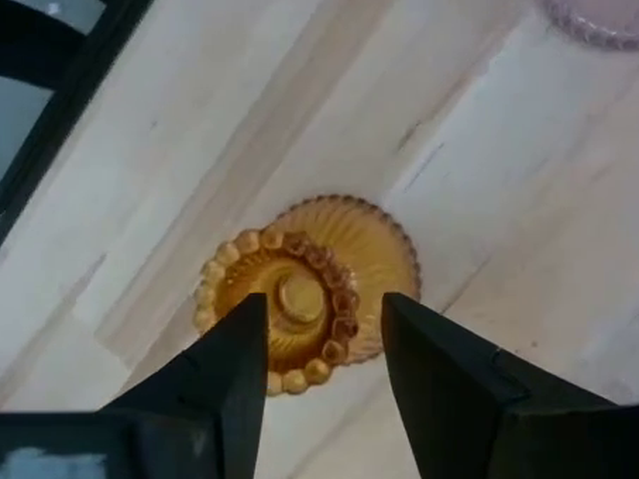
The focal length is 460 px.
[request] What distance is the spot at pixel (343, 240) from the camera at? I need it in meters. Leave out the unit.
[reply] 0.171
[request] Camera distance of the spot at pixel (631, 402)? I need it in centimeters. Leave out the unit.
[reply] 17.3
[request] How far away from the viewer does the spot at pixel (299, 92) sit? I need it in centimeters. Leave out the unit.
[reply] 19.3
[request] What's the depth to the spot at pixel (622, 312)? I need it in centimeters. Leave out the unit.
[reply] 16.9
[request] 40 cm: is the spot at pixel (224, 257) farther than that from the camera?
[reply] No
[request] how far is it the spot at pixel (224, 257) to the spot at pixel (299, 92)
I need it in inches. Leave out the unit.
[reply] 3.0
